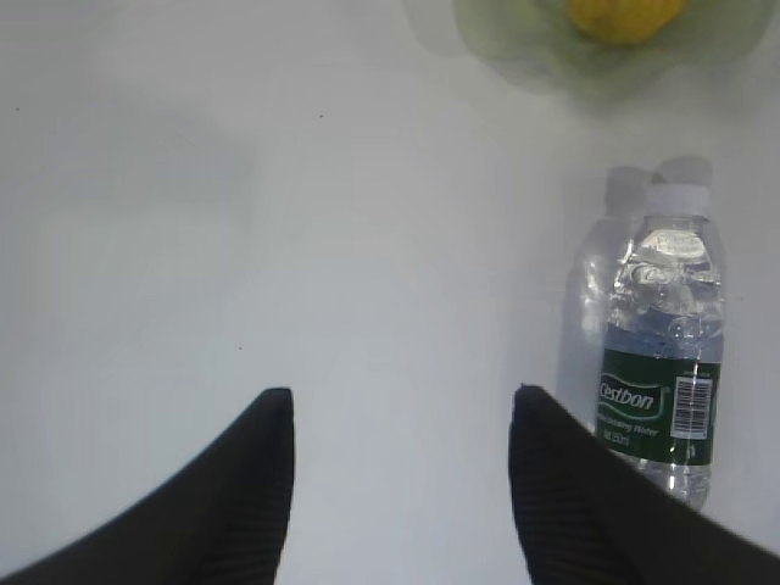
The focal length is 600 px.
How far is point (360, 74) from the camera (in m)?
0.392
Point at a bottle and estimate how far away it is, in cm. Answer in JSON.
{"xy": [658, 354], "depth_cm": 31.5}
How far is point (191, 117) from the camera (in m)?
0.405
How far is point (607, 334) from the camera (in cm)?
34.3
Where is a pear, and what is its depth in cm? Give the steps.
Pixel: (624, 18)
Opposite edges: (572, 23), (670, 23)
Apparent size = 670 - 572 = 98 px
Real size ≈ 5.3 cm
Depth = focal length * real size / apparent size = 600 * 5.3 / 98 = 32.4 cm
